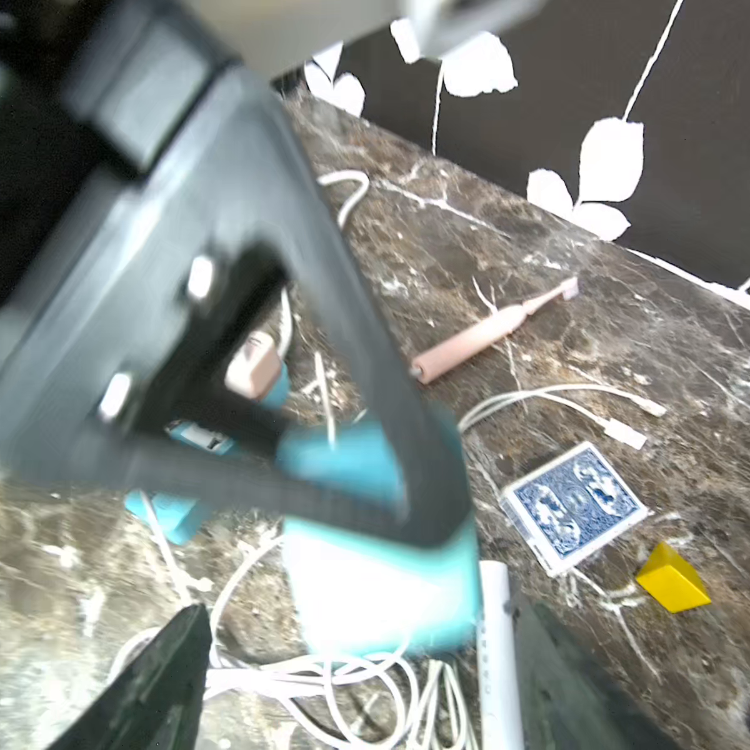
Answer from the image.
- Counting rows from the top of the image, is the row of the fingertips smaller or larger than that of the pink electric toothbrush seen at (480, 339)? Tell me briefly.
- The row number is larger for the fingertips.
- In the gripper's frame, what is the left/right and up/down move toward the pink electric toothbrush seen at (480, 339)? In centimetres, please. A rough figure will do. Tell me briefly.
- Shift 12 cm to the right and 6 cm down.
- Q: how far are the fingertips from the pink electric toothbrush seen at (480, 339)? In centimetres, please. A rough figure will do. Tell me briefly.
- The pink electric toothbrush seen at (480, 339) is 35 cm away.
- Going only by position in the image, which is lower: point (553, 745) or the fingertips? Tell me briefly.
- Point (553, 745) is lower in the image.
